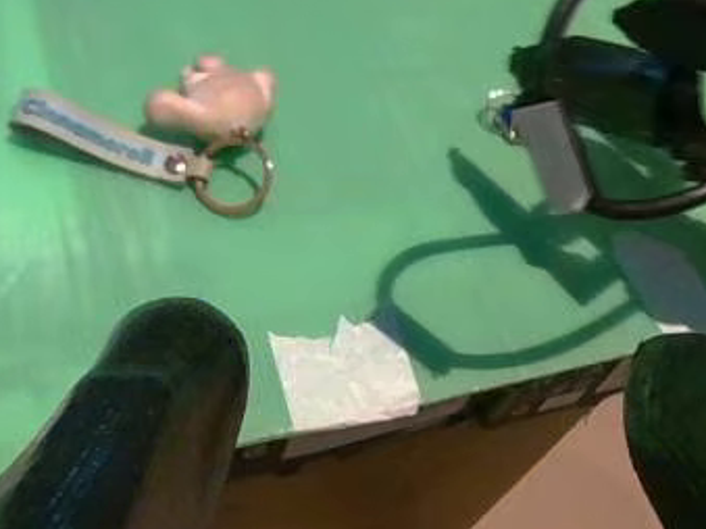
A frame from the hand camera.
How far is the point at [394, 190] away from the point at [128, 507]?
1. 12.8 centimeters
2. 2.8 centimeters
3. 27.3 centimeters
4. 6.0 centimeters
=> 3.
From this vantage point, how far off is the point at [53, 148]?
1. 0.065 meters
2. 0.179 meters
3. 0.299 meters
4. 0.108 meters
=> 3.
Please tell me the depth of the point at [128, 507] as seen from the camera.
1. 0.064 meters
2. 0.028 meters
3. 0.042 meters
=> 1.
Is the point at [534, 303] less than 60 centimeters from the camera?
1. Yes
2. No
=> 1.
